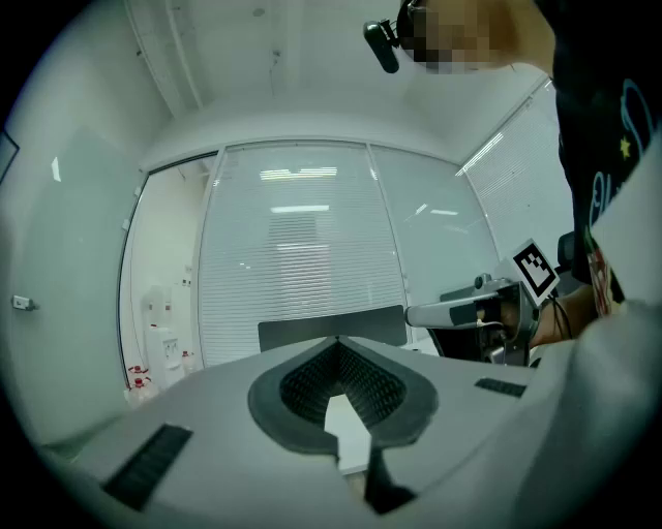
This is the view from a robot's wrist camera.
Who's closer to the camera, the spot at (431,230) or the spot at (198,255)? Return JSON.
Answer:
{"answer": "spot at (198,255)"}
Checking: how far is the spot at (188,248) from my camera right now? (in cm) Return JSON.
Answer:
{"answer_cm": 169.4}
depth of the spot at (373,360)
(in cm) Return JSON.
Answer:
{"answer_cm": 7.4}
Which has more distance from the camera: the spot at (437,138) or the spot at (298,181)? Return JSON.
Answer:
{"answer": "spot at (437,138)"}
